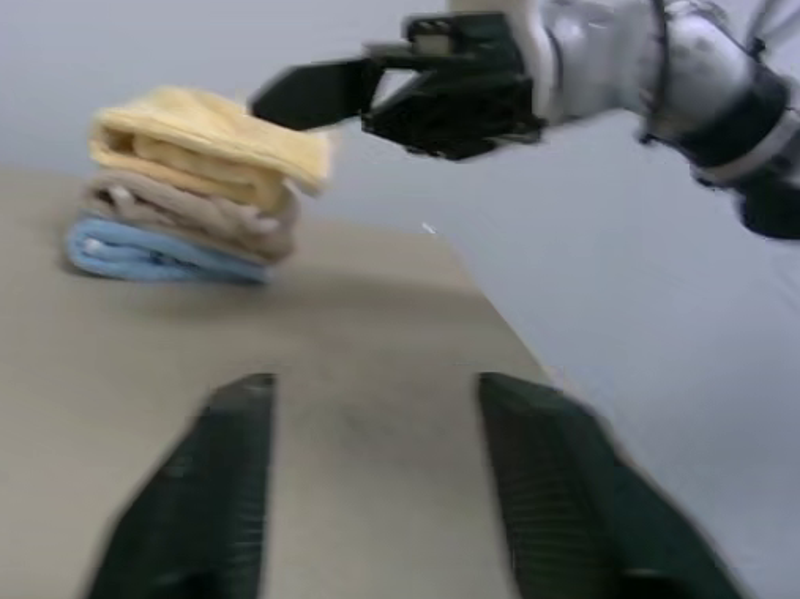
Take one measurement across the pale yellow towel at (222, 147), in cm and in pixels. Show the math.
Real size ≈ 16.8 cm
Edges: (99, 113), (327, 176)
Size in the image = √((327 − 99)² + (176 − 113)²) = 237 px
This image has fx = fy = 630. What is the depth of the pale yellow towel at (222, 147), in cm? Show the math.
Distance = focal length × real size ÷ size in the image = 630 × 16.8 ÷ 237 = 44.7 cm
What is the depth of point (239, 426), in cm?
7.9
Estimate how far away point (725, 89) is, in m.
0.327
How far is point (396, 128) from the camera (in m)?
0.326
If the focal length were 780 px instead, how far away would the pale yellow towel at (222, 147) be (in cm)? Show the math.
Distance = focal length × real size ÷ size in the image = 780 × 16.8 ÷ 237 = 55.3 cm
